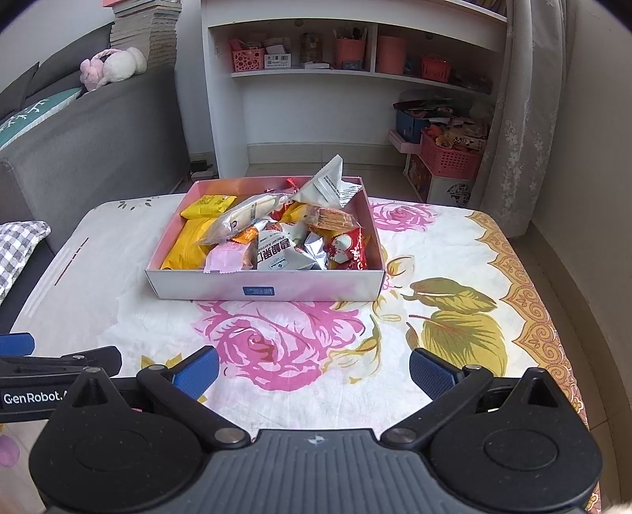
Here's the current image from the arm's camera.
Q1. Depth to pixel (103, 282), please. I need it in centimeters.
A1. roughly 32.6 centimeters

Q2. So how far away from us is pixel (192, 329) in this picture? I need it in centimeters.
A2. roughly 28.6 centimeters

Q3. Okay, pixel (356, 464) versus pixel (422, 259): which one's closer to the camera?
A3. pixel (356, 464)

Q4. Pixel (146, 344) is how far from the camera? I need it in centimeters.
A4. roughly 27.0 centimeters

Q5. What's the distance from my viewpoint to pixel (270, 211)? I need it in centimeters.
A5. roughly 33.9 centimeters

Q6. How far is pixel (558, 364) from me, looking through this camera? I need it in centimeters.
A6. roughly 25.1 centimeters

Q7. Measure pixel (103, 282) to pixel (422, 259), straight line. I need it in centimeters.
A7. roughly 43.3 centimeters

